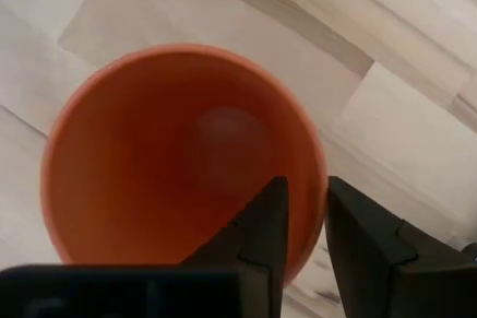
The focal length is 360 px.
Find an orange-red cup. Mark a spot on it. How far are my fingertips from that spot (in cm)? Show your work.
Where the fingertips would meet: pixel (310, 189), depth ~ 10.9 cm
Orange-red cup: pixel (181, 128), depth ~ 17.2 cm
Forward = object depth - fingertip depth = 17.2 - 10.9 = 6.3 cm
Right of the fingertips ~ -5.6 cm
Down from the fingertips ~ -1.9 cm
Total distance = sqrt(forward**2 + right**2 + down**2) = sqrt(6.3**2 + (-5.6)**2 + (-1.9)**2) = 8.6 cm
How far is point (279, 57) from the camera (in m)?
0.20
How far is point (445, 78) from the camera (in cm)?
20.2
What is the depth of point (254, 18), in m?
0.20
